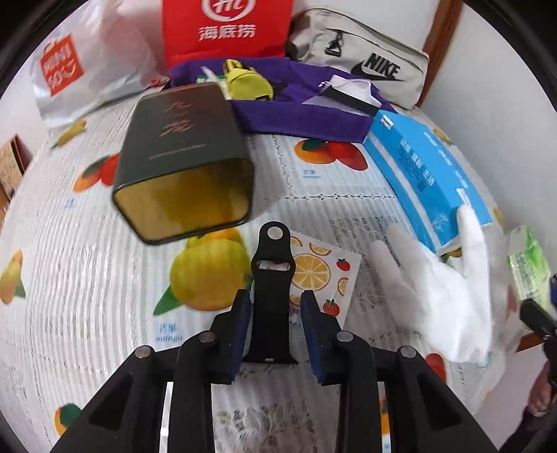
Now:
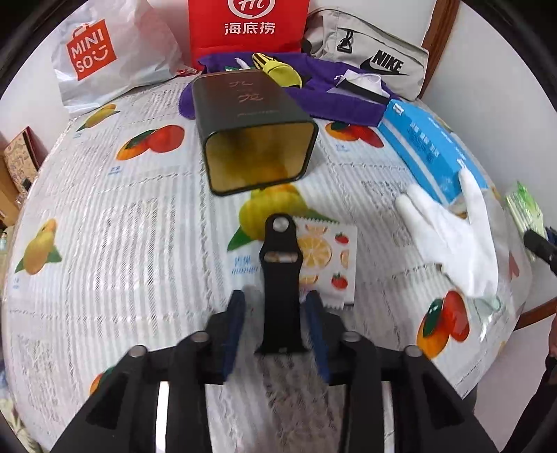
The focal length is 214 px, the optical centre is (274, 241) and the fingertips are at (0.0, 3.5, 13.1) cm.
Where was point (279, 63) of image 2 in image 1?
[245, 72]
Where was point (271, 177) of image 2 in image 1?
[213, 220]
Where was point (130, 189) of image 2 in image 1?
[78, 228]
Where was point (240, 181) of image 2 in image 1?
[176, 227]
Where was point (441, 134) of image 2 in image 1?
[439, 154]
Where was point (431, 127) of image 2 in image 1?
[427, 146]
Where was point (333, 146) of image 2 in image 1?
[300, 172]
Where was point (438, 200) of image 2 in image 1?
[428, 241]
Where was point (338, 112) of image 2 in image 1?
[313, 127]
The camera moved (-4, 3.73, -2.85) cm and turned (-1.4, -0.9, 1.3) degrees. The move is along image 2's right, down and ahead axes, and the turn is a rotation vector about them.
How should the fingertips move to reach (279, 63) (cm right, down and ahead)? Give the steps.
Same point in image 1: (245, 72)
Lens distortion: too large to triangulate
Depth ~ 20.1 cm
Right of the camera ~ 0.6 cm
Down from the camera ~ -22.5 cm
Offset = (right, down, depth) - fingertips = (0.6, -22.5, 20.1) - (0.0, 3.5, 13.1) = (0.6, -26.0, 7.0) cm
If I closed now, would that point be between the fingertips? no
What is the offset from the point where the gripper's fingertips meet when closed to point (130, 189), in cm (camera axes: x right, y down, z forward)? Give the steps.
Same point in image 1: (78, 228)
Lens distortion: too large to triangulate
Depth ~ 15.8 cm
Right of the camera ~ -13.1 cm
Down from the camera ~ -4.7 cm
Offset = (right, down, depth) - fingertips = (-13.1, -4.7, 15.8) - (0.0, 3.5, 13.1) = (-13.1, -8.2, 2.7) cm
If I closed now, would that point be between the fingertips? no
